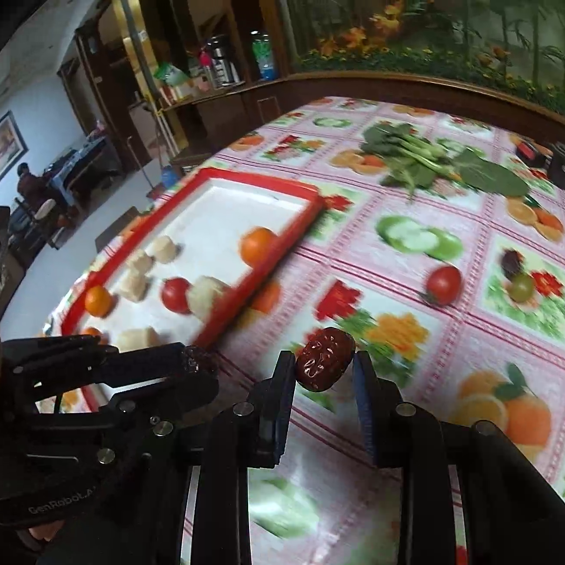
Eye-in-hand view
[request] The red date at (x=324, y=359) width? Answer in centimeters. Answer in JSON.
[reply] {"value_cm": 2.1}
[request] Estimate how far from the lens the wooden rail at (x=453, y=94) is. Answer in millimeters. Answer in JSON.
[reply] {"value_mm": 765}
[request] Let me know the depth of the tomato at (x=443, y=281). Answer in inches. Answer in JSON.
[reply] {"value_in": 6.9}
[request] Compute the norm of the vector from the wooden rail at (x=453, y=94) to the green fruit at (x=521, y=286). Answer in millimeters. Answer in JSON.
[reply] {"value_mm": 1059}
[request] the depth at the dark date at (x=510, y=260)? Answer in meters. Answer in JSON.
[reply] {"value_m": 0.189}
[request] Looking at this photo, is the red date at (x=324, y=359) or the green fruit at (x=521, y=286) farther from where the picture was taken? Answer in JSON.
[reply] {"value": "green fruit"}
